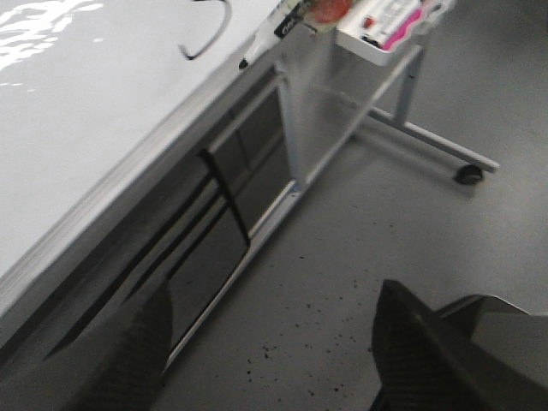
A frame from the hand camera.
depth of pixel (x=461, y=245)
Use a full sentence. Pixel (x=461, y=245) sits 1087 millimetres from the camera.
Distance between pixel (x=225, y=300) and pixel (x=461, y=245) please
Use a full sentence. A string stretched from pixel (x=225, y=300) to pixel (x=461, y=245) would measure 618 millimetres.
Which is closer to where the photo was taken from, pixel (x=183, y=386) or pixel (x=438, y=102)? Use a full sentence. The nearer to the camera, of pixel (x=183, y=386) and pixel (x=438, y=102), is pixel (x=183, y=386).
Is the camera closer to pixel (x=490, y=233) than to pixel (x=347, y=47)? no
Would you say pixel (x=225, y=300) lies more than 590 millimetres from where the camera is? yes
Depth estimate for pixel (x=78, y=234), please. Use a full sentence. From the look of it, pixel (x=78, y=234) is 308 millimetres from the camera.
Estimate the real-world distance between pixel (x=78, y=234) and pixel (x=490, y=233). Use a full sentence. Measured point to point, pixel (x=78, y=234) and pixel (x=490, y=233) are 1052 millimetres apart.
